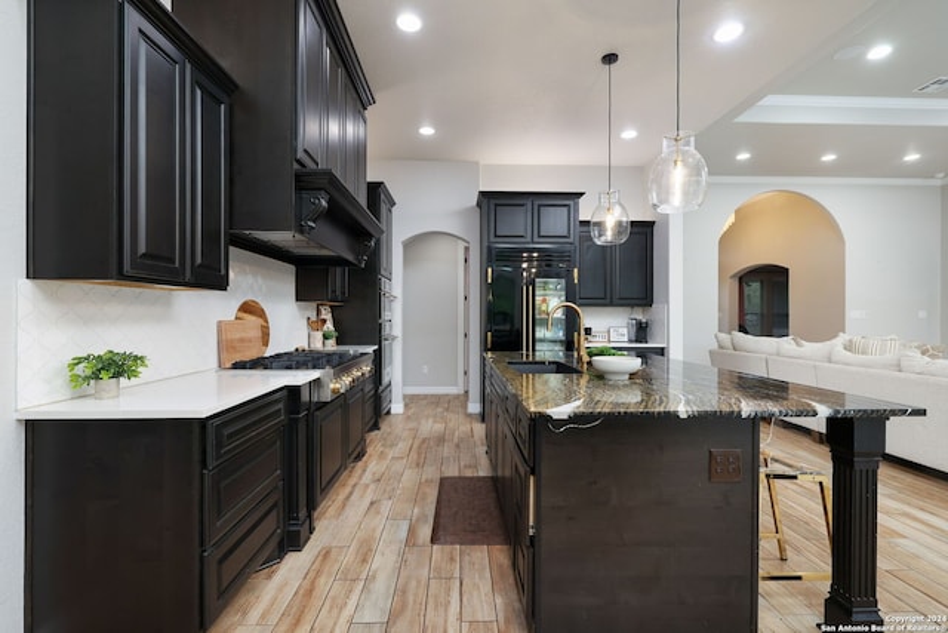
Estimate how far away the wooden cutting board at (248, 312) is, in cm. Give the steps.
Endpoints: (238, 306), (270, 338)
Actual size ≈ 30.6 cm
Apparent size = √((270 − 238)² + (338 − 306)²) = 45 px
Focal length ≈ 450 px
Depth = focal length × actual size ÷ apparent size = 450 × 30.6 ÷ 45 = 306.0 cm
